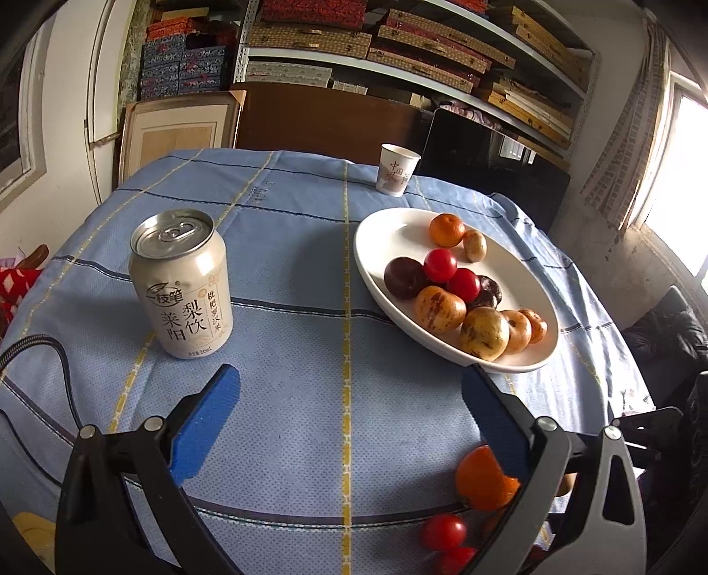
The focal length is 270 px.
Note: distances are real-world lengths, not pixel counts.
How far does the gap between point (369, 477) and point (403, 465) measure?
2.5 cm

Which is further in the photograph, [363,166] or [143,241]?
[363,166]

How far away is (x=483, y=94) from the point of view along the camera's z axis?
0.968m

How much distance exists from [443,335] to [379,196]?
1.042ft

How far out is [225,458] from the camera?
0.129m

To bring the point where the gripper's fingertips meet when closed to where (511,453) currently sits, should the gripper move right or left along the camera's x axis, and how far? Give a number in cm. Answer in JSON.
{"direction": "right", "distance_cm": 5.1}

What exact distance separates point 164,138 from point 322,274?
1.259 meters

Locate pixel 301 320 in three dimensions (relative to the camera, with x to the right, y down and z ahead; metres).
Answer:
(-0.040, 0.024, 0.221)

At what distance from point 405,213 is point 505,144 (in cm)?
119.3

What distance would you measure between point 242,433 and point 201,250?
113 millimetres

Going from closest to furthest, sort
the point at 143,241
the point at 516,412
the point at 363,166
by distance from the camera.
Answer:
the point at 516,412 < the point at 143,241 < the point at 363,166

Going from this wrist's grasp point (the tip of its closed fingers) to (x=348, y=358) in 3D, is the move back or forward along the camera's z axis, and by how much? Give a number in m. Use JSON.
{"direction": "forward", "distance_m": 0.073}

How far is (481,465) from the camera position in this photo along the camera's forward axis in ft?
0.400

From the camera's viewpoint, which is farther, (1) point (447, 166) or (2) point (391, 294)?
(1) point (447, 166)

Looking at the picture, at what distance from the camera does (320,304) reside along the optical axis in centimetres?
23.9

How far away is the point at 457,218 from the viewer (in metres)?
0.334

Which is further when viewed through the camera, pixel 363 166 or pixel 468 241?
pixel 363 166

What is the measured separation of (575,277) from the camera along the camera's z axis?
404 millimetres

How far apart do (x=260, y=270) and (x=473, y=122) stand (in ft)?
4.153

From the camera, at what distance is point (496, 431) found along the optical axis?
7.5 cm

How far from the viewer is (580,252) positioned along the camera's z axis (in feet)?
3.852

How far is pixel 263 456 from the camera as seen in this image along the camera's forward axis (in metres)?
0.137

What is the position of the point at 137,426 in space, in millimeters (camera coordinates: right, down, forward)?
(-139, 88, 120)

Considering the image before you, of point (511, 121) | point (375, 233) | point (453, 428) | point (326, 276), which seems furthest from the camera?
point (511, 121)

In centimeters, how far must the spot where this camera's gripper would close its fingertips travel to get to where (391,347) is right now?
9.6

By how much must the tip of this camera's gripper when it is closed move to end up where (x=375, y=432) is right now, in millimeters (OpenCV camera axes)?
(17, 60, 34)

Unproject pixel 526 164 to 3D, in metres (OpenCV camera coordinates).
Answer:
(0.949, -0.684, 1.120)
